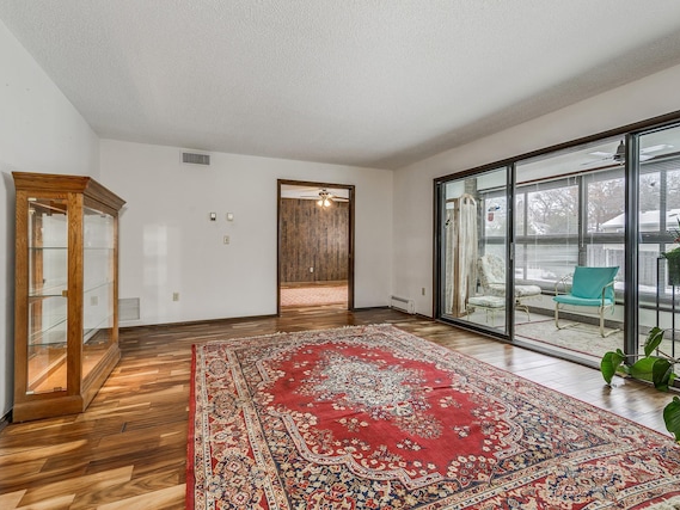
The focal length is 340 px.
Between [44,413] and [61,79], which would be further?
[61,79]

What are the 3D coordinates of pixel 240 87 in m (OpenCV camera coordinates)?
(-0.84, -1.42, 2.91)

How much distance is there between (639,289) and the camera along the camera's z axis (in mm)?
2766

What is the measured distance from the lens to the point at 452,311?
4.85m

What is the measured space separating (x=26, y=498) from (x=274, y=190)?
425 centimetres

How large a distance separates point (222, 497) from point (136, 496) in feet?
1.27

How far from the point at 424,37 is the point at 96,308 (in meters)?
3.23

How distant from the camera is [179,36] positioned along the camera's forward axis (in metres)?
2.21

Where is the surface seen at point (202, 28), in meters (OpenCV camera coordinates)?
(-0.84, -1.40, 2.12)

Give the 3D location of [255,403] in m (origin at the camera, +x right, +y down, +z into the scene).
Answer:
(-0.57, 1.00, 2.31)

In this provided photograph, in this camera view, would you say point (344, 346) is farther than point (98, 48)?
Yes

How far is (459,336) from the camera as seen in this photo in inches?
162

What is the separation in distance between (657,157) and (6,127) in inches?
185

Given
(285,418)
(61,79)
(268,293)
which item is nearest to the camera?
(285,418)

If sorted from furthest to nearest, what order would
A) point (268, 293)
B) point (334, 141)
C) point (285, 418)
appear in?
point (268, 293), point (334, 141), point (285, 418)

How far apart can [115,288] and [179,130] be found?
1.92m

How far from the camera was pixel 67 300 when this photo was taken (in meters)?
2.34

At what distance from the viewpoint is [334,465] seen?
64.2 inches

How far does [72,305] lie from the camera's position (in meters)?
2.33

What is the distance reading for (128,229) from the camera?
14.7ft

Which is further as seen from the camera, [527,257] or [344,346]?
[527,257]

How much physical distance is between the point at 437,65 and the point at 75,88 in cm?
303

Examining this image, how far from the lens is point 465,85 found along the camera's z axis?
280 cm
